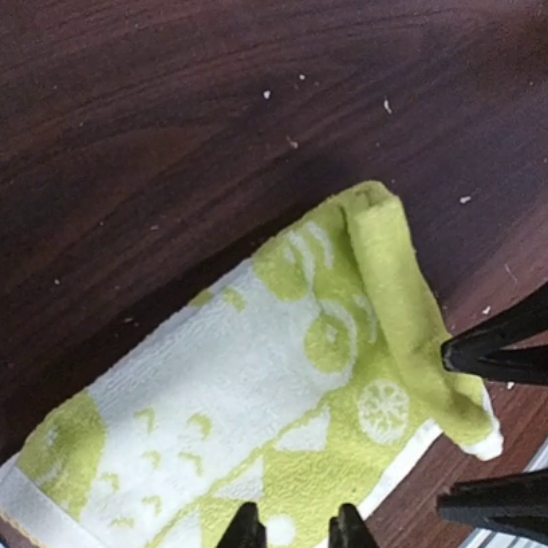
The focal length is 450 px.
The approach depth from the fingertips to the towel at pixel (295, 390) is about 8 cm.
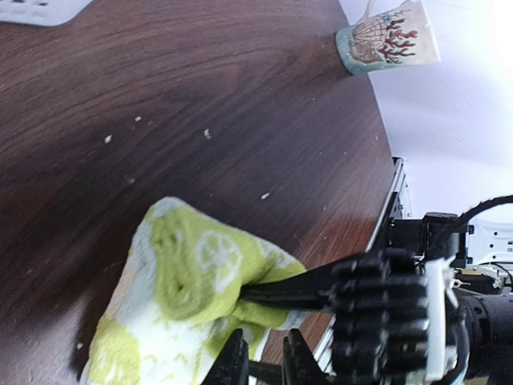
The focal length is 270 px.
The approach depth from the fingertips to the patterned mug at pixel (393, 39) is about 28 cm.
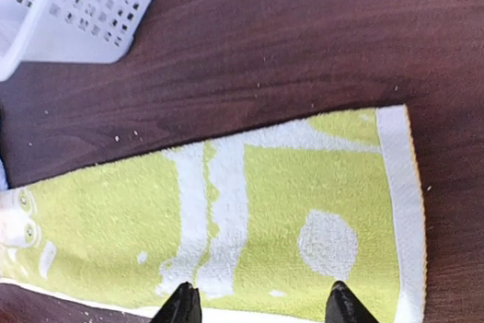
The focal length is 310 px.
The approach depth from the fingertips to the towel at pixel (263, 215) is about 7 cm.
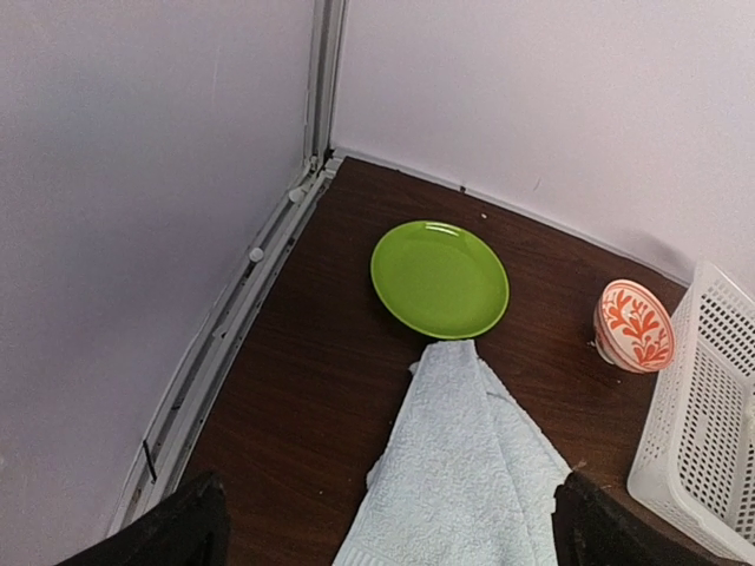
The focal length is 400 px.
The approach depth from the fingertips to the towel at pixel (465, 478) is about 14 cm.
